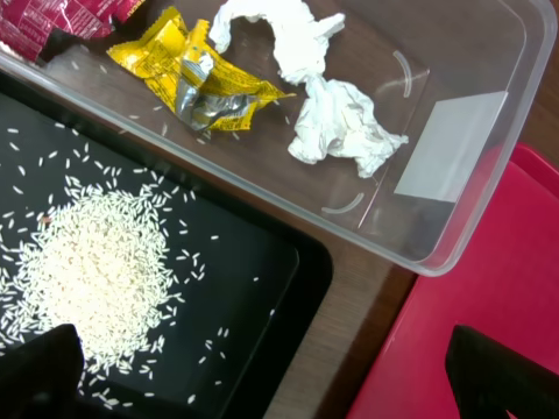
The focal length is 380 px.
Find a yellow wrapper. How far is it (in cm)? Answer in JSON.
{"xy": [162, 57], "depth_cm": 24.6}
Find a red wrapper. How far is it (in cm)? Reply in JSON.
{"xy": [25, 19], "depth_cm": 21.4}
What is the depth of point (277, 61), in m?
0.259
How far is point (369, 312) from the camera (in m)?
0.324
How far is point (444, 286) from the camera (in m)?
0.342
